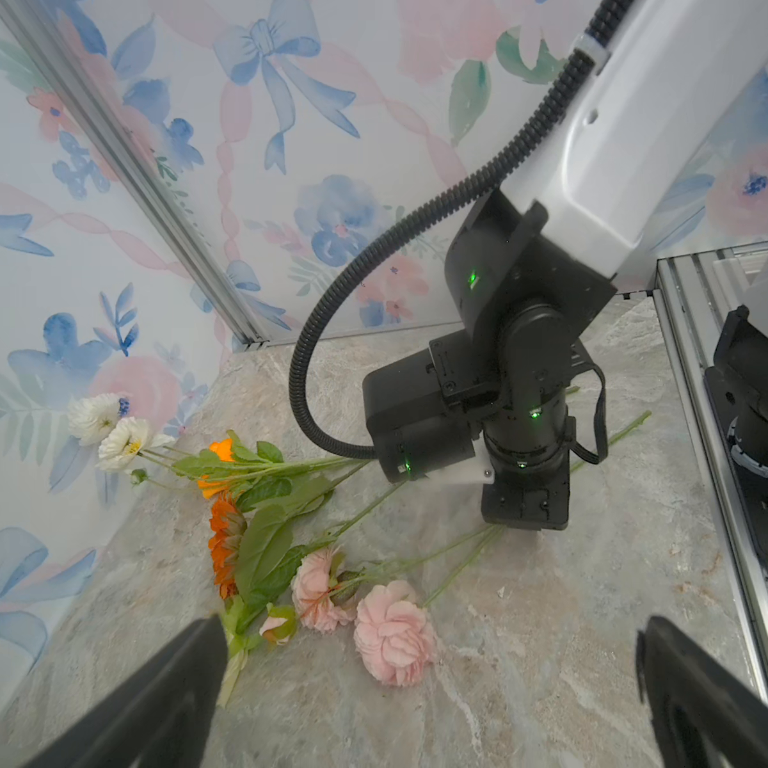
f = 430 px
<question>Project the fingertip-to-pink bloom near <395, 635> vector onto the approach axis: how long is it?</question>
<answer>approximately 164 mm</answer>
<question>Exercise: find the lateral displacement from the fingertips to the pink bloom near <395, 635>.</question>
<answer>left by 24 mm</answer>
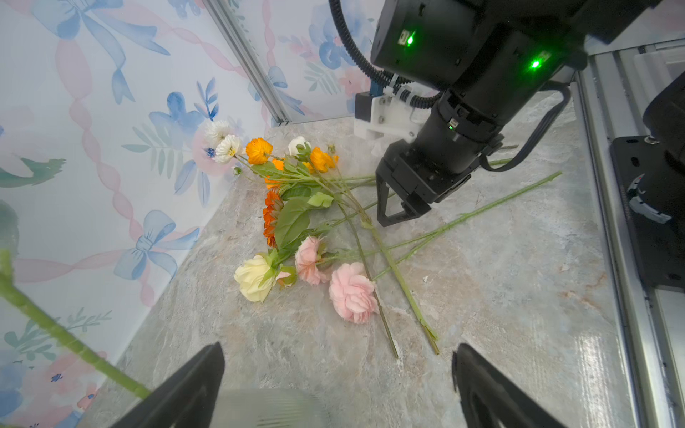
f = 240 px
<question>Project the fingertip-to-pink bloom near <350, 290> vector onto the approach axis: how long is it?</question>
<answer>approximately 174 mm</answer>
<question>Exercise: find the lateral displacement from the fingertips to the pink bloom near <350, 290>.</question>
<answer>right by 21 mm</answer>
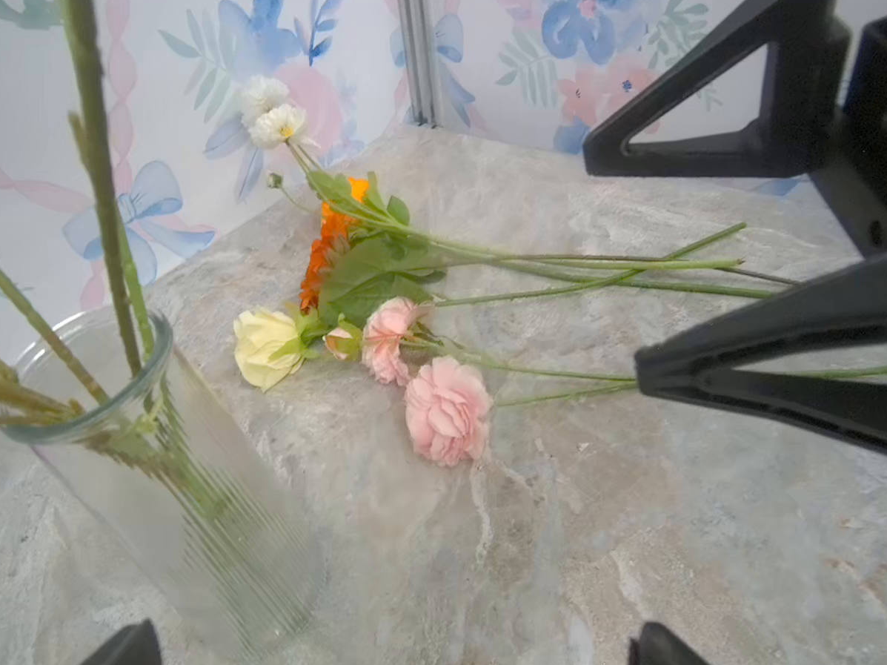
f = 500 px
<question>Project the fingertip-to-vase near <154, 459> vector onto the approach axis: how long is it?</question>
<answer>approximately 105 mm</answer>
<question>Exercise: find the lateral displacement from the fingertips to the vase near <154, 459>.</question>
<answer>left by 95 mm</answer>
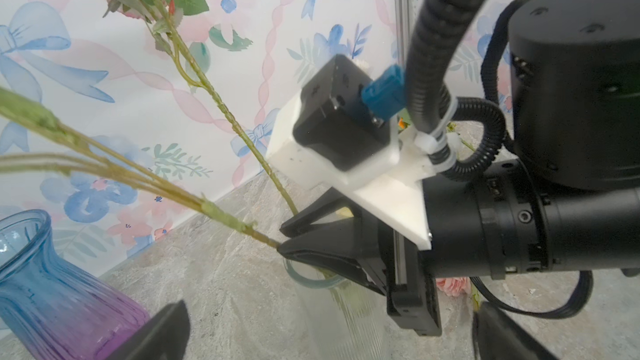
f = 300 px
<question>Project the fingertip-to-vase near <69, 316> vector onto the approach axis: how long is it?</question>
<answer>approximately 166 mm</answer>
<question>Exercise: find the lateral displacement from the fingertips to the vase near <69, 316>.</question>
<answer>left by 295 mm</answer>
